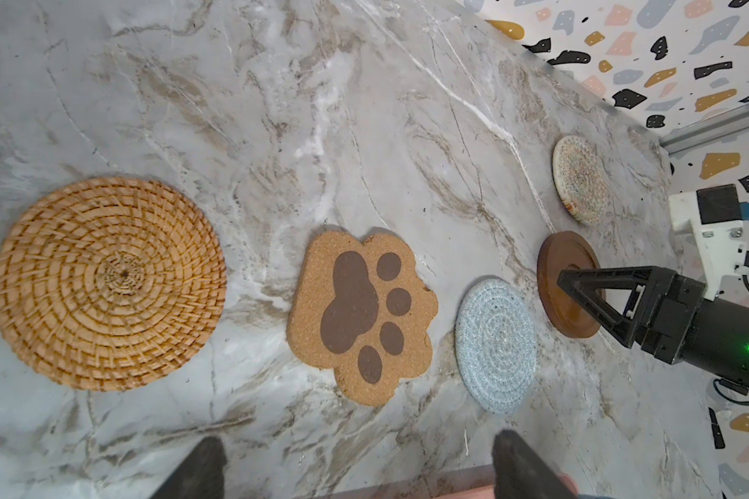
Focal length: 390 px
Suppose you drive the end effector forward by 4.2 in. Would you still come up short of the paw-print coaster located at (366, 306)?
yes
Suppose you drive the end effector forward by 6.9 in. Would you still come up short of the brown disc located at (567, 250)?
yes
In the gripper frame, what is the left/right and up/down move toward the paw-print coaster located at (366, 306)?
You'd move 0.4 in right and 3.2 in down.
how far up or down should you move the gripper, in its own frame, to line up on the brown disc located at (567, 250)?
Move the gripper 4.6 in down.
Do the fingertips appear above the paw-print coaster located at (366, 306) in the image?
No.
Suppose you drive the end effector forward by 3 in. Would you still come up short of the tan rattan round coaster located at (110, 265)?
yes
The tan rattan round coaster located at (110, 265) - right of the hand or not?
no
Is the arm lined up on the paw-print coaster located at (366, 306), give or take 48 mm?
no
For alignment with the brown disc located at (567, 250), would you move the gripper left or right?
For the brown disc located at (567, 250), it's right.
